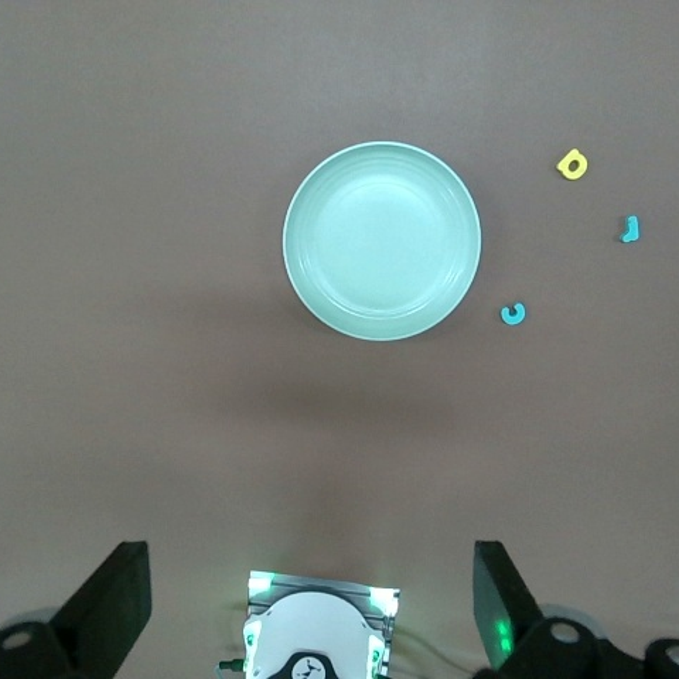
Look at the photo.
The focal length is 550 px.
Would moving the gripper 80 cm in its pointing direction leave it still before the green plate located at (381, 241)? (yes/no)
No
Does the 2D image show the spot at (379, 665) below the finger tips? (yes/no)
Yes.
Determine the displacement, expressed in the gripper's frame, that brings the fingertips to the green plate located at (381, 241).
It's 4.3 cm to the right, 13.4 cm up and 41.3 cm forward in the gripper's frame.
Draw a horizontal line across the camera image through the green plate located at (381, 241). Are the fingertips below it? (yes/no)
Yes.
